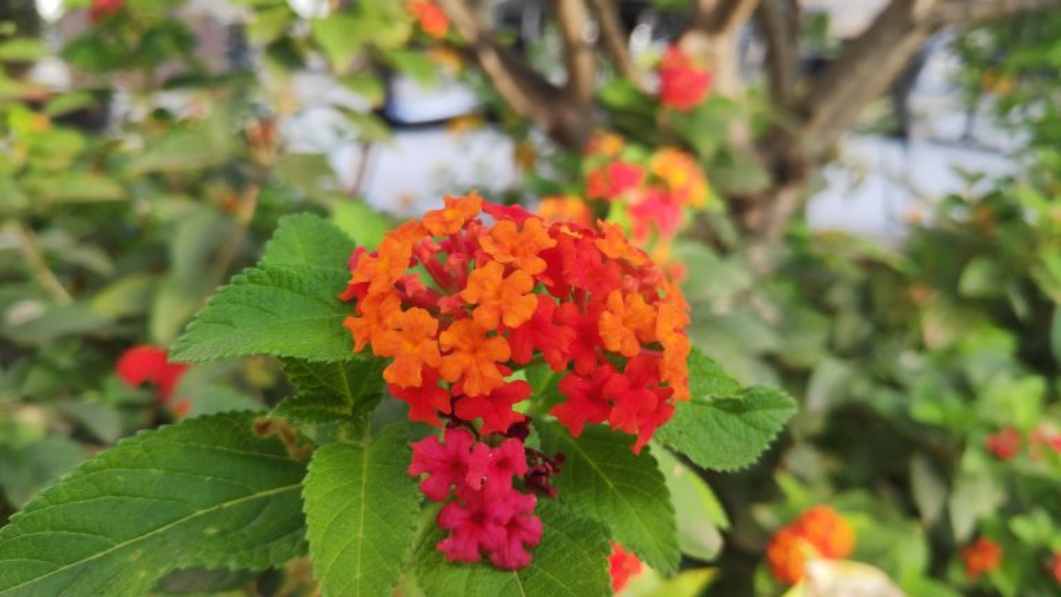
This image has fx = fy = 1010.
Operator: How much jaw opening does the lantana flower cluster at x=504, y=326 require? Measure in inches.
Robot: 1.7 inches
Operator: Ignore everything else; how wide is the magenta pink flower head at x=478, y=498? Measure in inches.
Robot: 0.5 inches
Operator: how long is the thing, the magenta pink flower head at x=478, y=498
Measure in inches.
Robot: 0.7 inches
